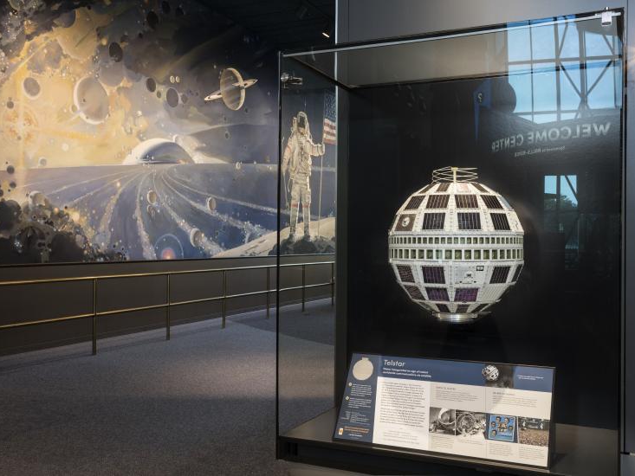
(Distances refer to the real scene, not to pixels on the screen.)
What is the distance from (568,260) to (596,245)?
134mm

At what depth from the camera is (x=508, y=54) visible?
2.23 metres

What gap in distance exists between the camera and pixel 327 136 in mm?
2572

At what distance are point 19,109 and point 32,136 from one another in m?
0.25

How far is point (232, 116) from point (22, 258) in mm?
3576

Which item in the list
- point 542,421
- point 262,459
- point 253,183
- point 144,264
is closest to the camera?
point 542,421

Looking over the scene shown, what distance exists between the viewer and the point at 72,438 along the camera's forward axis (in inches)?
131

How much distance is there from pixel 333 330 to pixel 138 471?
109 centimetres

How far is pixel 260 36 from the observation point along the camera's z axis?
28.7 feet

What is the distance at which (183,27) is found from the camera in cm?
762

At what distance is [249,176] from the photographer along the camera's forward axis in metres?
8.70

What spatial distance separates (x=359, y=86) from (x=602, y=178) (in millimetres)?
1007

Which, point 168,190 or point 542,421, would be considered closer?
point 542,421

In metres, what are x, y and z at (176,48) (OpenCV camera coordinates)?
(-1.65, -2.22, 7.51)

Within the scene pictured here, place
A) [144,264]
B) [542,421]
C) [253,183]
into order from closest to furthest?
[542,421] < [144,264] < [253,183]

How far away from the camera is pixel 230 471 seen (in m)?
2.84

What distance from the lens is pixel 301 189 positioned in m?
2.42

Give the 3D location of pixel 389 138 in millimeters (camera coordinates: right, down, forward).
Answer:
(292, -406, 2599)

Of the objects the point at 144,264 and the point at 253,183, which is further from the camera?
the point at 253,183

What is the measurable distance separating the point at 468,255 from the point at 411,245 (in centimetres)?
21

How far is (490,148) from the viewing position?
243 cm

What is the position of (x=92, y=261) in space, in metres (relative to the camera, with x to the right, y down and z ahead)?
(-2.23, 0.24, 6.36)

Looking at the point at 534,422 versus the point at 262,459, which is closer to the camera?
the point at 534,422
